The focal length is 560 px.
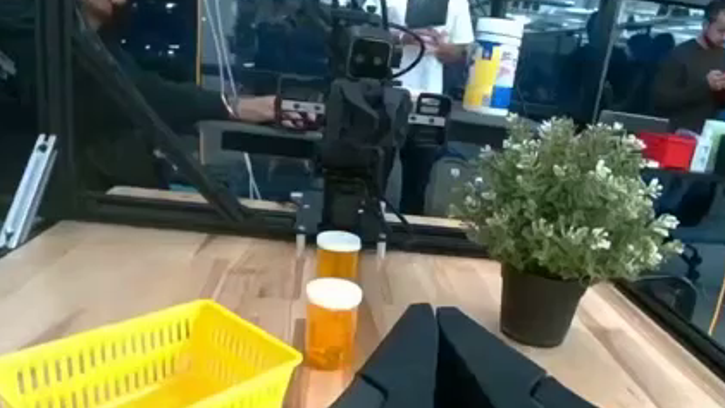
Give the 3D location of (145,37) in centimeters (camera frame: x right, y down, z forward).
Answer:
(-120.0, -92.4, 321.3)

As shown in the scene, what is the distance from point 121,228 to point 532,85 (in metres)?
3.054

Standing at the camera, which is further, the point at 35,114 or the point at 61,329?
the point at 35,114

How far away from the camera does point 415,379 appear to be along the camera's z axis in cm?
7.3

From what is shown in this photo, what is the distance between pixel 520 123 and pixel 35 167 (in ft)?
1.832

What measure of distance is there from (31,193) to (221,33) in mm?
2729

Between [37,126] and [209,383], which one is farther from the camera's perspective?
[37,126]

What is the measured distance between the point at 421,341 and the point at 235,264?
1.950ft

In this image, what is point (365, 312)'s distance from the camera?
0.571 meters

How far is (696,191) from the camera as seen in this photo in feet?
9.685

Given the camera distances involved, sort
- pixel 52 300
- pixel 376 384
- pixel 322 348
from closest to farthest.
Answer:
1. pixel 376 384
2. pixel 322 348
3. pixel 52 300

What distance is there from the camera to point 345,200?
2.413 ft

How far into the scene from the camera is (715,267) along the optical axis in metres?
3.108

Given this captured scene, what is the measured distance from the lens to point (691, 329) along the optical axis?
0.575 metres

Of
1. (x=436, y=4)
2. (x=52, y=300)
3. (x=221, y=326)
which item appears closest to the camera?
(x=221, y=326)

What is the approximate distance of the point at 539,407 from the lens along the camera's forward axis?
0.064 m

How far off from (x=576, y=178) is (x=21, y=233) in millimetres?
596

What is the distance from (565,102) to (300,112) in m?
3.119

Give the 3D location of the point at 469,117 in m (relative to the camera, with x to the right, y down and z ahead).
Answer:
(0.240, -0.191, 1.254)

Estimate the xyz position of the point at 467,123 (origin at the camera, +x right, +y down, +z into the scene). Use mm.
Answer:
(231, -176, 1227)

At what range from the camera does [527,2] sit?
3.285 meters

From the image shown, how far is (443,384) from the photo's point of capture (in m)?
0.085

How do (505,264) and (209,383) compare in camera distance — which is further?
(505,264)
